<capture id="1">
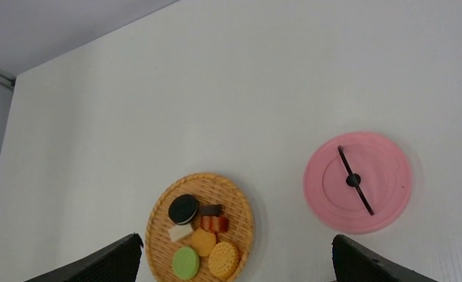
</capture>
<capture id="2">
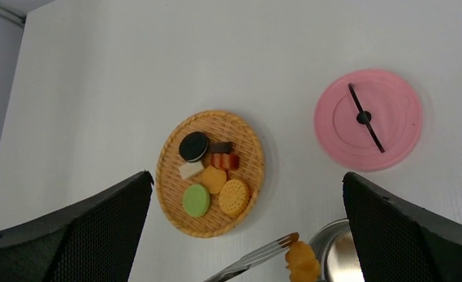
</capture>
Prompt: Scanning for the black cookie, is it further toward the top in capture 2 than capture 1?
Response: yes

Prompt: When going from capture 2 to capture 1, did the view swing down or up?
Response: up

